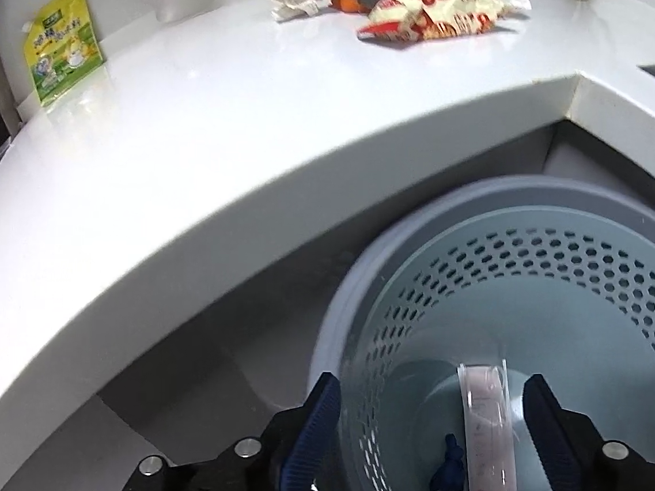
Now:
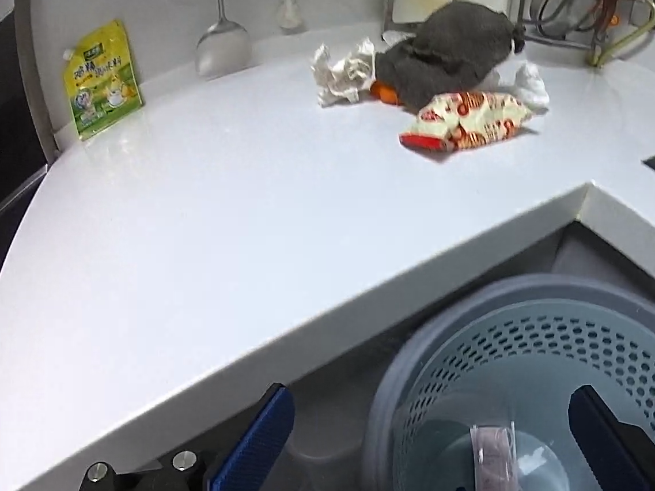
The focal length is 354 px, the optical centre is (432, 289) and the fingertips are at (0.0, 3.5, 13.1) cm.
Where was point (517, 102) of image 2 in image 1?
out of view
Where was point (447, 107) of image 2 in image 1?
out of view
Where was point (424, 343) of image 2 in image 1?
[383, 254]
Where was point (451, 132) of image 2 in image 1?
[414, 18]
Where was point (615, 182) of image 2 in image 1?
[608, 78]
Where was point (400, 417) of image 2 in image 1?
[357, 349]
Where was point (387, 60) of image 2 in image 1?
out of view
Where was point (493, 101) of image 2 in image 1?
out of view
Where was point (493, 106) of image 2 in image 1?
out of view
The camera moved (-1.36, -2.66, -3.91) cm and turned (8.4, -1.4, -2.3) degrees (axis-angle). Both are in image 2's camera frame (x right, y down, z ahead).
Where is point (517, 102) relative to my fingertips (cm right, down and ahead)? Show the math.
Match in image 1: out of view, so can't triangulate
Depth ≈ 25.2 cm
Right of the camera ≈ 6.9 cm
Down from the camera ≈ -15.1 cm
Offset = (right, down, depth) - fingertips = (6.9, -15.1, 25.2) - (0.0, 3.5, 13.1) = (6.9, -18.6, 12.1) cm
Between the fingers? no
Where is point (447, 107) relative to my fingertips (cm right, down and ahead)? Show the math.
Match in image 1: out of view, so can't triangulate
Depth ≈ 21.9 cm
Right of the camera ≈ 1.0 cm
Down from the camera ≈ -12.4 cm
Offset = (right, down, depth) - fingertips = (1.0, -12.4, 21.9) - (0.0, 3.5, 13.1) = (1.0, -15.9, 8.8) cm
Between the fingers? no
